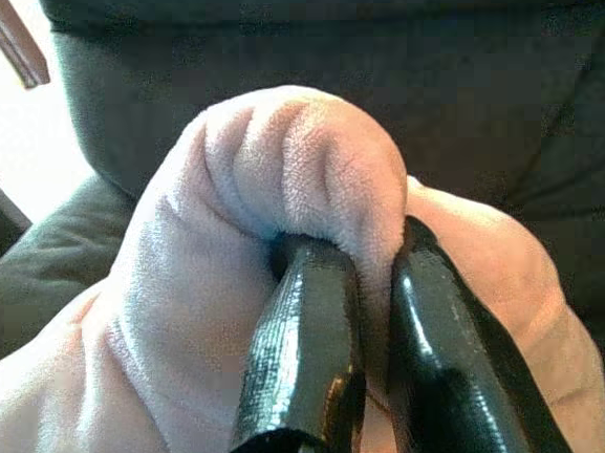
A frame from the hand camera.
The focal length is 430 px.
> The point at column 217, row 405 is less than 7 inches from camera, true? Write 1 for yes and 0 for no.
1
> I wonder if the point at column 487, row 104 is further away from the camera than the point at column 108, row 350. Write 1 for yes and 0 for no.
1
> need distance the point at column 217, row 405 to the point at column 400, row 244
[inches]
2.2 inches
